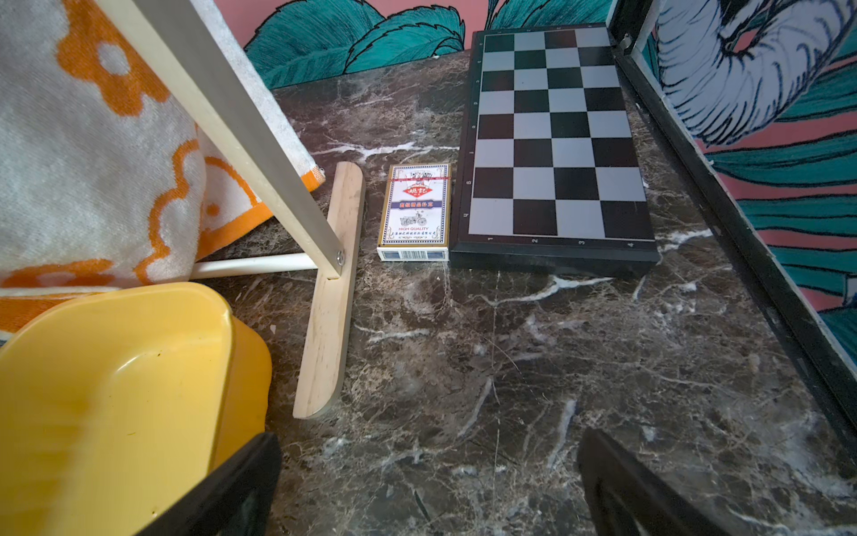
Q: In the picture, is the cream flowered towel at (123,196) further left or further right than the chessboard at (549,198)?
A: Left.
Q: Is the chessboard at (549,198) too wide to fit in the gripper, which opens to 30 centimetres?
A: No.
